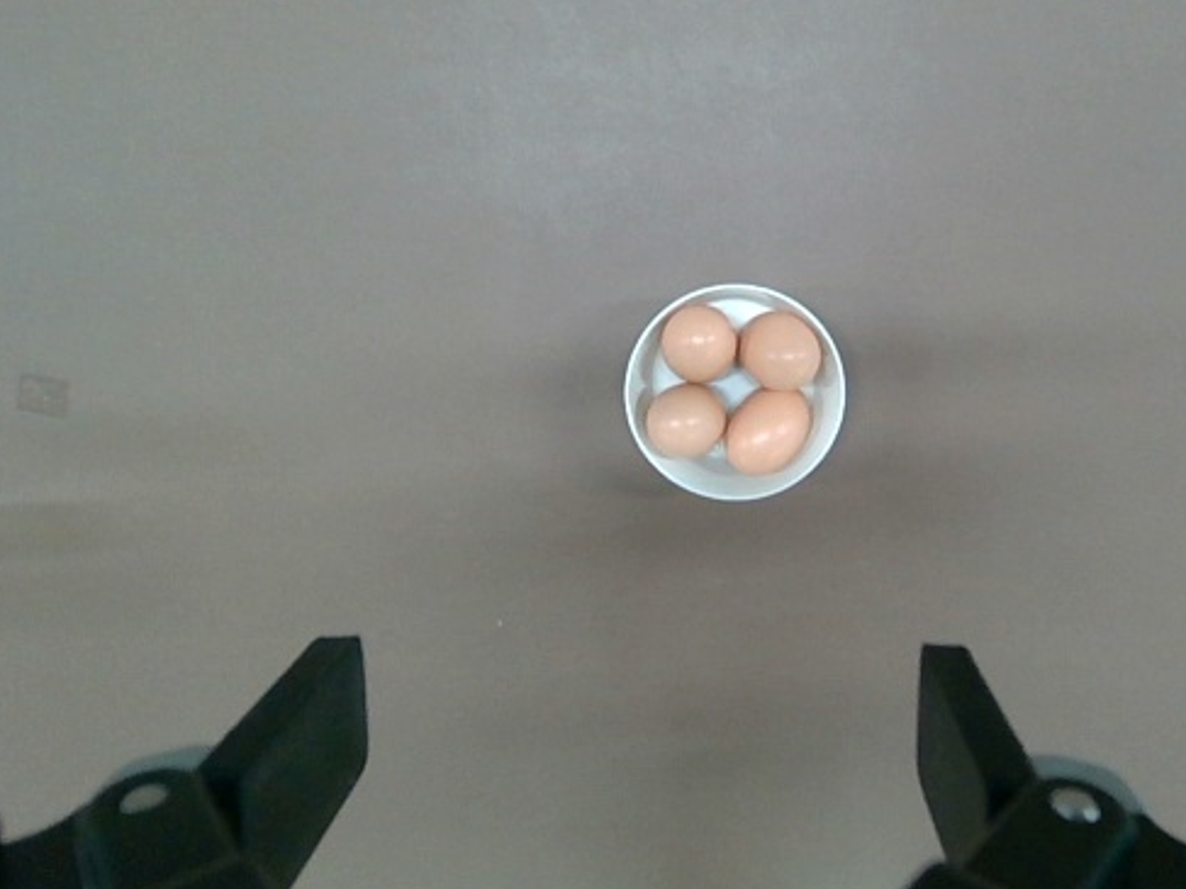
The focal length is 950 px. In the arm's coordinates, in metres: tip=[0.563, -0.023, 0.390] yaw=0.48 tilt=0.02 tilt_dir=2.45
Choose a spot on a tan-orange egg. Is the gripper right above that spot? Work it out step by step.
Tan-orange egg: at (687, 415)
Spot straight below the gripper: (690, 367)
Gap right in the picture ≈ -0.002 m
Gap up in the picture ≈ -0.026 m
Picture right, in the arm's axes = (cos(yaw), sin(yaw)) = (cos(0.48), sin(0.48)) = (0.887, 0.462)
Picture up, in the arm's axes = (-sin(yaw), cos(yaw)) = (-0.462, 0.887)
Move = gap right × picture right + gap up × picture up = -0.002 × (0.887, 0.462) + (-0.026) × (-0.462, 0.887) = (0.010, -0.024) m
New position = tip + move = (0.563, -0.023) + (0.010, -0.024) = (0.573, -0.047) m
Length of the move = √(0.010² + (-0.024)²) = 0.026 m
Lined up (within 0.02 m)? 0.026 ≥ 0.02, so no
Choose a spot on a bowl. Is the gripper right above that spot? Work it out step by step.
Bowl: at (709, 476)
Spot straight below the gripper: (690, 367)
Gap right in the picture ≈ 0.008 m
Gap up in the picture ≈ -0.064 m
Picture right, in the arm's axes = (cos(yaw), sin(yaw)) = (cos(0.48), sin(0.48)) = (0.887, 0.462)
Picture up, in the arm's axes = (-sin(yaw), cos(yaw)) = (-0.462, 0.887)
Move = gap right × picture right + gap up × picture up = 0.008 × (0.887, 0.462) + (-0.064) × (-0.462, 0.887) = (0.037, -0.053) m
New position = tip + move = (0.563, -0.023) + (0.037, -0.053) = (0.600, -0.076) m
Length of the move = √(0.037² + (-0.053)²) = 0.065 m
Lined up (within 0.02 m)? 0.065 ≥ 0.02, so no
